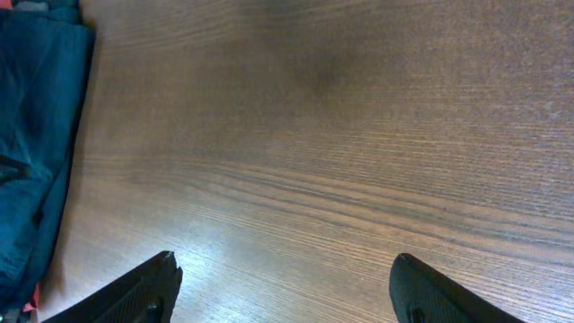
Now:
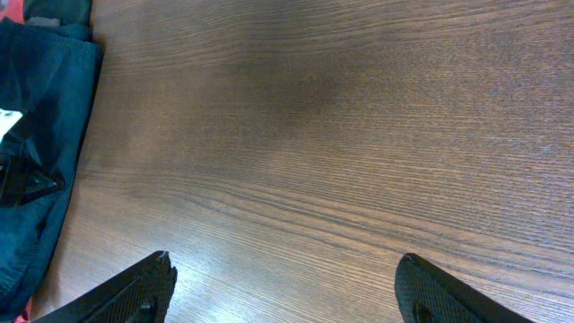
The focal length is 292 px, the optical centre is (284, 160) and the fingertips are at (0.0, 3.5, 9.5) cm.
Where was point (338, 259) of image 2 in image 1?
[339, 238]
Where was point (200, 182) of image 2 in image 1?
[198, 165]
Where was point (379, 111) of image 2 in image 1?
[379, 84]
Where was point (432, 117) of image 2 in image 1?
[435, 87]
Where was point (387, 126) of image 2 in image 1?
[387, 99]
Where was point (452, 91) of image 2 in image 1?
[455, 58]
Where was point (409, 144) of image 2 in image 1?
[411, 116]
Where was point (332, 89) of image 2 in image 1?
[330, 63]
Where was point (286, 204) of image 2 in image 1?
[286, 183]
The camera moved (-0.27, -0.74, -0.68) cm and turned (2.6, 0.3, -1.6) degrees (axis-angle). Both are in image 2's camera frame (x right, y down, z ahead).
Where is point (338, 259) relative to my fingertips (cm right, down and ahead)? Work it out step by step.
Match in image 1: (339, 238)
Lens distortion: small
Without the rotation = (339, 238) rotated by (-2.6, -0.3, 1.6) degrees = (336, 254)
Parallax in y = 254 − 259 = -5 px, too small to triangulate
Depth by eye ≈ 24.2 cm
Right of the camera = (x − centre x) × depth ÷ focal length = (338 − 284) × 24.2 ÷ 292 = 4.5 cm
Down from the camera = (y − centre y) × depth ÷ focal length = (259 − 160) × 24.2 ÷ 292 = 8.2 cm
Offset = (right, down, depth) − fingertips = (4.5, 8.2, 24.2) − (0.0, 3.5, 9.5) = (4.5, 4.7, 14.7) cm
Between the fingers? no
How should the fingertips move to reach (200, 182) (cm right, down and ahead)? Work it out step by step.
Match in image 1: (198, 165)
Lens distortion: small
Without the rotation = (198, 165) rotated by (-2.6, -0.3, 1.6) degrees = (196, 176)
Parallax in y = 176 − 182 = -6 px, too small to triangulate
Depth by eye ≈ 33.0 cm
Right of the camera = (x − centre x) × depth ÷ focal length = (200 − 284) × 33.0 ÷ 292 = -9.5 cm
Down from the camera = (y − centre y) × depth ÷ focal length = (182 − 160) × 33.0 ÷ 292 = 2.5 cm
Offset = (right, down, depth) − fingertips = (-9.5, 2.5, 33.0) − (0.0, 3.5, 9.5) = (-9.5, -1.0, 23.5) cm
Between the fingers? no
